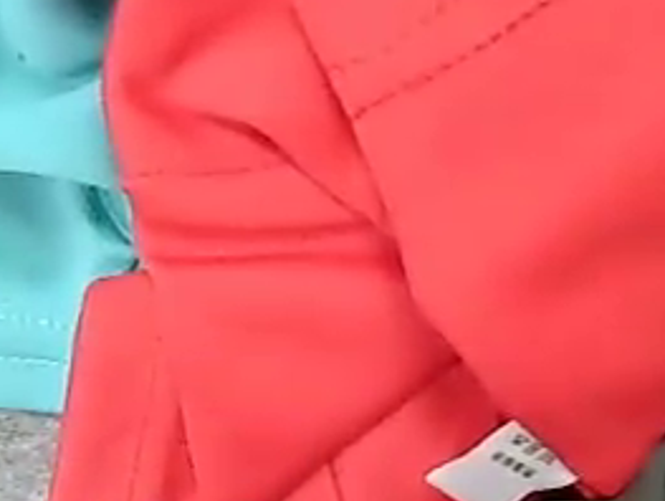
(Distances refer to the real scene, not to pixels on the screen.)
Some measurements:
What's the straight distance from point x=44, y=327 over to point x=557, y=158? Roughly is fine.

Around 9 cm

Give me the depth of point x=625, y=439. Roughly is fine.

Around 16 cm

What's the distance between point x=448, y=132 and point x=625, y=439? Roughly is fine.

Around 5 cm

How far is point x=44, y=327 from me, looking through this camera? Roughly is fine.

Around 19 cm

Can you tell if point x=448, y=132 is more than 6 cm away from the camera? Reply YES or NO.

YES

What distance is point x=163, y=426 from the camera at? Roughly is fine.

Around 17 cm

